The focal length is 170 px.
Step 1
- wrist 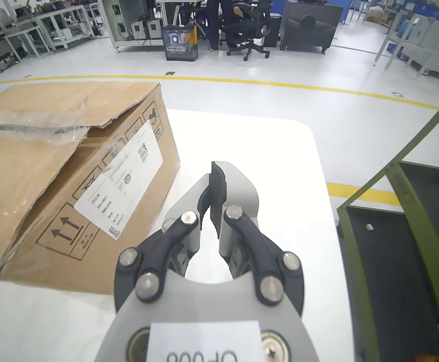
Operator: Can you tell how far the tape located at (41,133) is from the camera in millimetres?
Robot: 152 millimeters
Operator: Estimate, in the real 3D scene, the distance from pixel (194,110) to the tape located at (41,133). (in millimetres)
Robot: 1551 millimeters
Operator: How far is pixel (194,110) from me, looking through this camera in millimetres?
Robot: 1590 millimeters
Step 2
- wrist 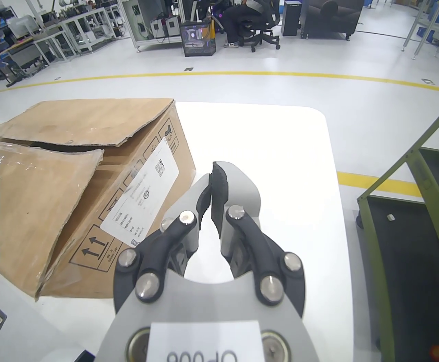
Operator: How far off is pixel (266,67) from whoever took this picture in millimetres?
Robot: 1983 millimeters
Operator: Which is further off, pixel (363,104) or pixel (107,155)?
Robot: pixel (363,104)
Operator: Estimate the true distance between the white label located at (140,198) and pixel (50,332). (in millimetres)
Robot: 257 millimeters
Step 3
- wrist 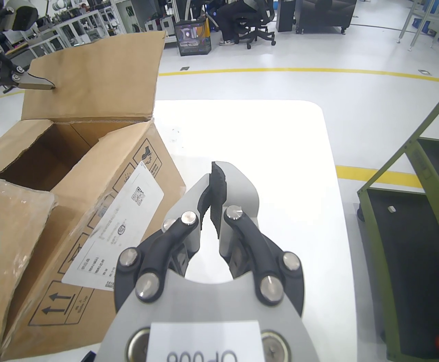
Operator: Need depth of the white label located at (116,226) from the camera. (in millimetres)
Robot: 168 millimeters
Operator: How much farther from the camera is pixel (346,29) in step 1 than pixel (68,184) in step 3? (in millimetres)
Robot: 3508 millimeters
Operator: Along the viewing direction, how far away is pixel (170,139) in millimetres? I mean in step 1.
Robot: 272 millimeters
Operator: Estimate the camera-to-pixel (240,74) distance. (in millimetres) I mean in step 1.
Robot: 2059 millimeters
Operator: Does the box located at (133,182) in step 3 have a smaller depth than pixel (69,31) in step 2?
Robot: yes
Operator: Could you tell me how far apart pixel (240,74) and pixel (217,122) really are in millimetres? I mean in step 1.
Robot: 2016 millimeters
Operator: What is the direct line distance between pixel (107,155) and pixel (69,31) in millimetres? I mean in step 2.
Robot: 5433 millimeters
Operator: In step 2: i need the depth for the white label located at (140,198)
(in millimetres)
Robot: 193 millimeters
